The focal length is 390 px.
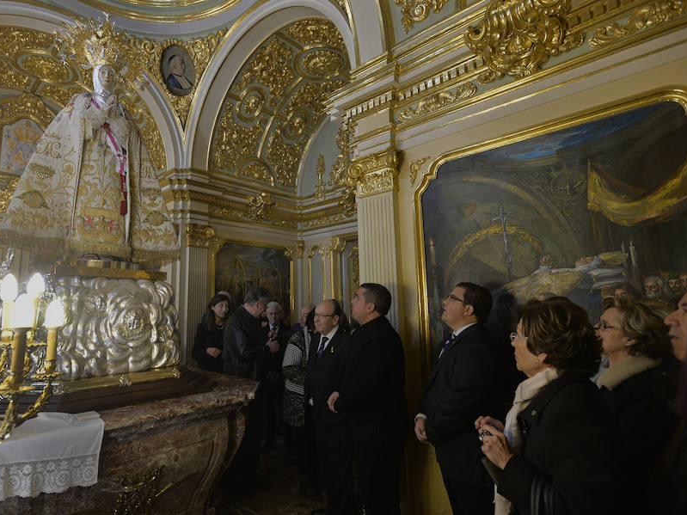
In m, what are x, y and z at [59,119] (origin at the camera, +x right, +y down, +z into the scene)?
(-2.08, -1.01, 2.79)

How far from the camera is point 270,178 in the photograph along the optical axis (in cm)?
833

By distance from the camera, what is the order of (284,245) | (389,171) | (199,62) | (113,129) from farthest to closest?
(284,245), (199,62), (389,171), (113,129)

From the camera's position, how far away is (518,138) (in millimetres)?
3166

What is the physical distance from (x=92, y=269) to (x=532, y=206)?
316 cm

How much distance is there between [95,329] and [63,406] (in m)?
0.51

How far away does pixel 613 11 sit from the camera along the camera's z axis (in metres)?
2.81

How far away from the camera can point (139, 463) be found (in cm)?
216

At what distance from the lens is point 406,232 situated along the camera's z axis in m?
3.77

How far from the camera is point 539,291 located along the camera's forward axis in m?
2.93

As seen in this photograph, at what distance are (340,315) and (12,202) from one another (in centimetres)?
259

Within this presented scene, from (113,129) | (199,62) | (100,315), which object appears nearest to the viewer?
(100,315)

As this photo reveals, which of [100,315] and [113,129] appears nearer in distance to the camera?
[100,315]

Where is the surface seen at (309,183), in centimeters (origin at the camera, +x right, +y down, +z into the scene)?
(-76, -165, 873)

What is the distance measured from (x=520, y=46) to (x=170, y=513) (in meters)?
4.16

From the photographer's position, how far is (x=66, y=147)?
2.73m

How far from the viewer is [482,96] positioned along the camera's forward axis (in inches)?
133

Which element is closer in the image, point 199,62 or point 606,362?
point 606,362

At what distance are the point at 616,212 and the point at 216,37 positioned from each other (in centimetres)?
666

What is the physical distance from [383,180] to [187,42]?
17.3ft

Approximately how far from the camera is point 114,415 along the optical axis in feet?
6.82

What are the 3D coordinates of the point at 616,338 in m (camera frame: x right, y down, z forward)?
(1.30, 0.39, 1.95)

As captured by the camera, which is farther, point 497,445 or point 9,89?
point 9,89
